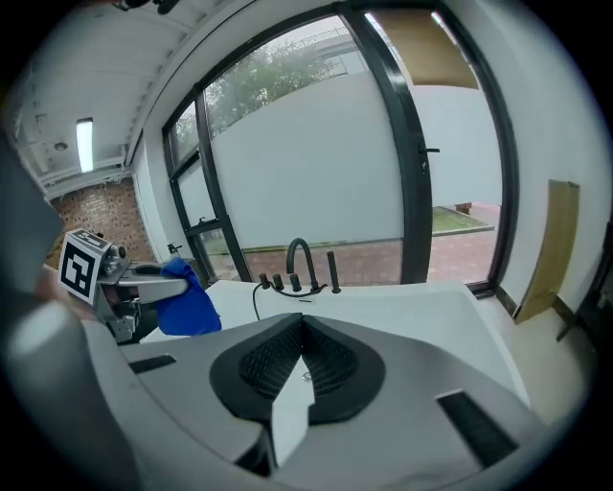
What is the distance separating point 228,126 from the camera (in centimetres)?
99.3

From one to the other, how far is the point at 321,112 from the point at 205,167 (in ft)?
3.78

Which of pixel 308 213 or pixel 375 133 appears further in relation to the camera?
pixel 308 213

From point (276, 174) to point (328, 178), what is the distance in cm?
40.4

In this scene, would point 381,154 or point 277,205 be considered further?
point 277,205

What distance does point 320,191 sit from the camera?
98.4 centimetres

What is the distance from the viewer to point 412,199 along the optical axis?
768 mm

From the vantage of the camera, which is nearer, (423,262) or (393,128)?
(393,128)

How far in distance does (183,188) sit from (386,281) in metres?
2.49

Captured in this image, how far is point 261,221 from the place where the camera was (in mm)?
1245

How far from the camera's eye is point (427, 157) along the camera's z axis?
64.1 cm

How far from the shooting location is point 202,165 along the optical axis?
114.4 centimetres

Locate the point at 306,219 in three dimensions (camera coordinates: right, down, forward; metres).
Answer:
(-0.005, -0.196, 1.102)

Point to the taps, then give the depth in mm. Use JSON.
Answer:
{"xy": [295, 282], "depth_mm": 700}

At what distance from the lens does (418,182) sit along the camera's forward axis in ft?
2.35

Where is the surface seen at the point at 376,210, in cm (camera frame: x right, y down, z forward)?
(47.4, -23.0, 90.8)

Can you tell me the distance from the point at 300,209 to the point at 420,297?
931mm

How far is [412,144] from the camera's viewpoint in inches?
25.09

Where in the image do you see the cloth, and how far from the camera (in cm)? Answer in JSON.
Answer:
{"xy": [187, 305], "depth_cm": 17.7}
